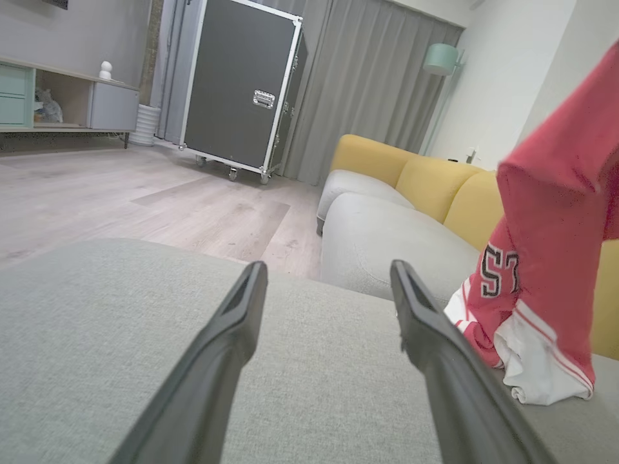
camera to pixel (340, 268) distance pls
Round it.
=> About 79 cm
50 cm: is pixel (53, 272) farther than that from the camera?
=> No
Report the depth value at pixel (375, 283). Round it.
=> About 66 cm
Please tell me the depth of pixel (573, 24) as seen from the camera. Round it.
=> About 157 cm
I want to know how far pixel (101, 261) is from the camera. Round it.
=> About 38 cm
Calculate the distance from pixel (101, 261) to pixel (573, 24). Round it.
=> About 232 cm
